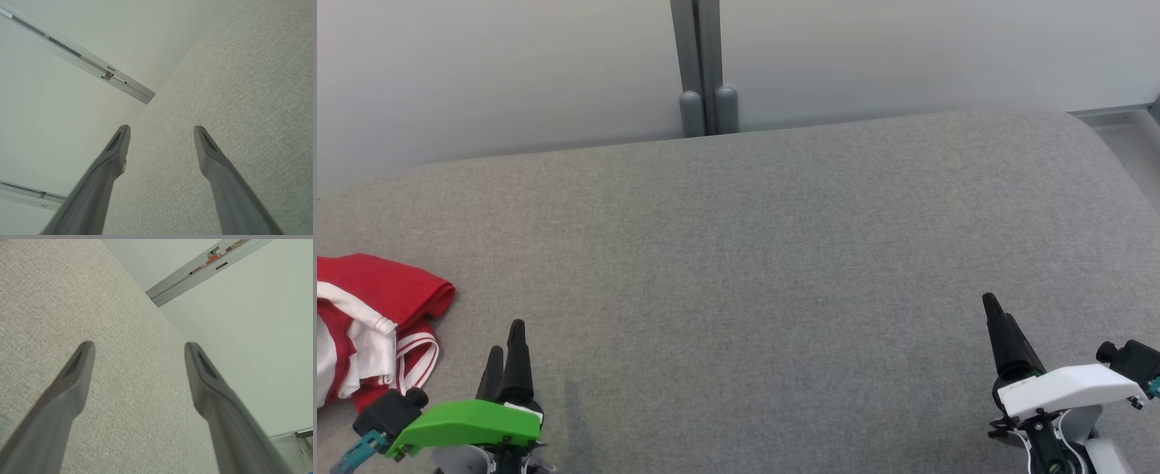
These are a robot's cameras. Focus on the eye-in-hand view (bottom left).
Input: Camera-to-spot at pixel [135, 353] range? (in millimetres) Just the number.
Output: 283
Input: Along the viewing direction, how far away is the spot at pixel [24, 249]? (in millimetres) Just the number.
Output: 195
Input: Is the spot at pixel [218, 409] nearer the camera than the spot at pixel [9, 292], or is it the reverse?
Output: spot at pixel [218, 409]
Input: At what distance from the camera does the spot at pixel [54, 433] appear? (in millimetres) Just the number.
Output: 67
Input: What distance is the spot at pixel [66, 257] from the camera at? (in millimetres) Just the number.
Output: 243
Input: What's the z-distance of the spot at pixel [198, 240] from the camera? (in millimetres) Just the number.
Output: 598
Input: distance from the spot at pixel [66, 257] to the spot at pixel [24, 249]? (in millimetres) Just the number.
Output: 55
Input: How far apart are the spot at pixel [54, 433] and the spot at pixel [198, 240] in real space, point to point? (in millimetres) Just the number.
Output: 650
